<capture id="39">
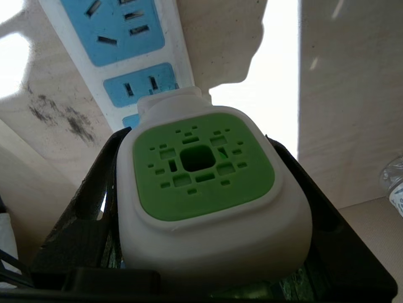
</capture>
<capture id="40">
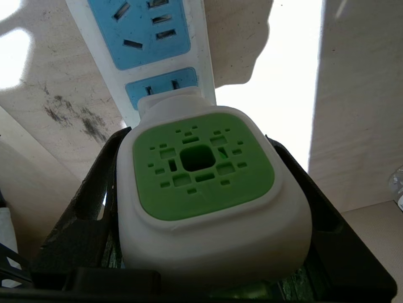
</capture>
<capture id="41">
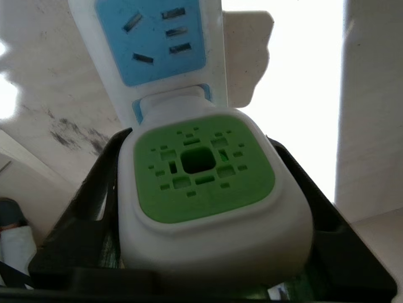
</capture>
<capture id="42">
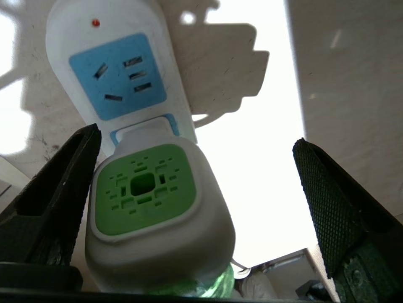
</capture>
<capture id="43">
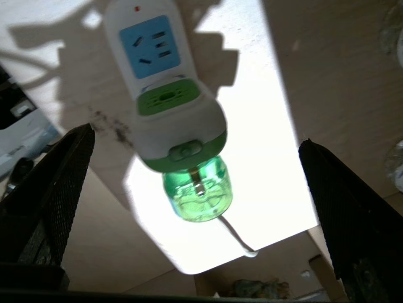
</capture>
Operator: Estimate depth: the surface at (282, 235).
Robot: about 37.6 cm
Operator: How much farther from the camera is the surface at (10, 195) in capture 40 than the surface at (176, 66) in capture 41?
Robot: 129.4 cm
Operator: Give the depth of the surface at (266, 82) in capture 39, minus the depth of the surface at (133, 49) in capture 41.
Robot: 8.6 cm
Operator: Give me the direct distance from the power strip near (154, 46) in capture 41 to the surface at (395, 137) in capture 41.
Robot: about 21.5 cm
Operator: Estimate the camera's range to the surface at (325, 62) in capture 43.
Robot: about 25.2 cm
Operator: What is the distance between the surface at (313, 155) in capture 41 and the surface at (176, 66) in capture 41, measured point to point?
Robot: about 16.4 cm
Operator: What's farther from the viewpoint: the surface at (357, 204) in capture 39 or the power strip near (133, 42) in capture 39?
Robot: the surface at (357, 204) in capture 39
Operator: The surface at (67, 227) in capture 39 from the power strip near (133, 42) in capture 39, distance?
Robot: about 8.4 cm
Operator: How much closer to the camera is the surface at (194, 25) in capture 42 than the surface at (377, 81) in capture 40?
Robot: 5.6 cm
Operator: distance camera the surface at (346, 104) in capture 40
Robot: about 20.9 cm
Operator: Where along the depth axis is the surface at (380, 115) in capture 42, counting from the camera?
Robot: about 21.8 cm
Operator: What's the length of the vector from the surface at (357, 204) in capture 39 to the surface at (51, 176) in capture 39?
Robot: about 134.3 cm
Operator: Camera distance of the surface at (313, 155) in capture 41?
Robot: about 23.0 cm
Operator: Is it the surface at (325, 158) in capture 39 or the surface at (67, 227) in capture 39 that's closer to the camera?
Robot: the surface at (67, 227) in capture 39
